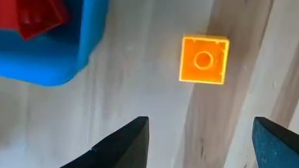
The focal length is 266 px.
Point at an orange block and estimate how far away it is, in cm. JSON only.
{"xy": [203, 60], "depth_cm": 19.2}
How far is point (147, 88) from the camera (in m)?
0.221
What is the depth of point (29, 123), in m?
0.232
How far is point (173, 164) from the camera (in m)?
0.242
